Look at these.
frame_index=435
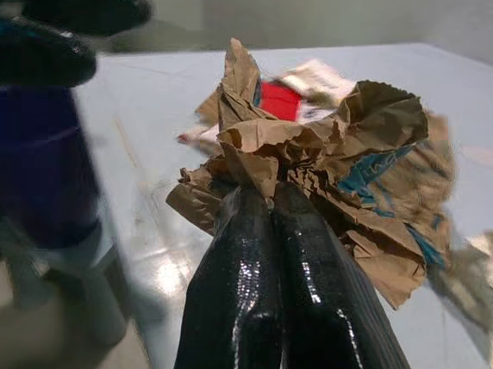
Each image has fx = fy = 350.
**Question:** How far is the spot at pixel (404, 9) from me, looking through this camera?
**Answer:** 0.893 m

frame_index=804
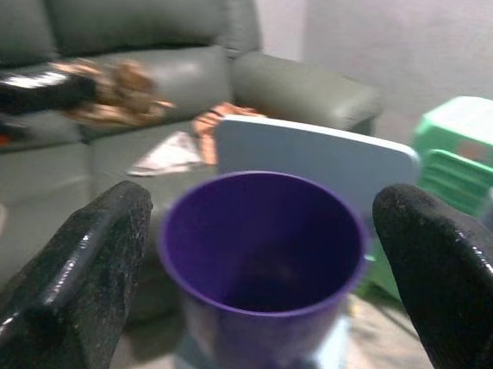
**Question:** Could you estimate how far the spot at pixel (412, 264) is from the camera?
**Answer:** 0.082 m

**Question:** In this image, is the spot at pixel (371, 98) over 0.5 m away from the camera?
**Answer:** yes

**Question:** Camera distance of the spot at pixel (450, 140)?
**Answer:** 0.774 m

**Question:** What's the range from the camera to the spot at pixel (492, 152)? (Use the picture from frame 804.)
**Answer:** 0.722 m

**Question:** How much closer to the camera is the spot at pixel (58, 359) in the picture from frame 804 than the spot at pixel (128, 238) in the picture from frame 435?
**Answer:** 0.179 m

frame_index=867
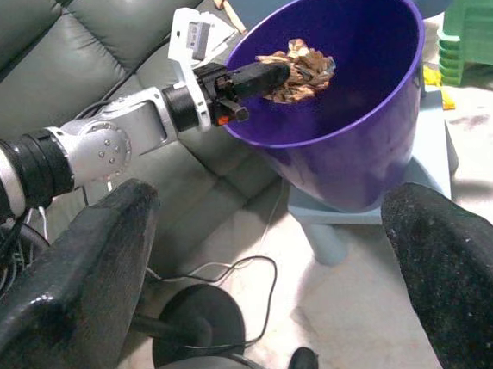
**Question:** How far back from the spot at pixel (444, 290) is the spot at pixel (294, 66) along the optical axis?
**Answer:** 0.323 m

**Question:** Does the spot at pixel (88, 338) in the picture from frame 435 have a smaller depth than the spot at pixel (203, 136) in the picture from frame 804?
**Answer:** yes

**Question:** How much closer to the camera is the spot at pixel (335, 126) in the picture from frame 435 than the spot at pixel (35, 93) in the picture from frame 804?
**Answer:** 0.151 m

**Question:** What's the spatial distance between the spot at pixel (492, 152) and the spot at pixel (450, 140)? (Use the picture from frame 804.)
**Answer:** 0.082 m

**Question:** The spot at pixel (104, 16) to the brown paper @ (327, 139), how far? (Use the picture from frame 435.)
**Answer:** 0.136 m

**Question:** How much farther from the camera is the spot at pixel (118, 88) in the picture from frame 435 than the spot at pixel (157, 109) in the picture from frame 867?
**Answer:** 0.082 m

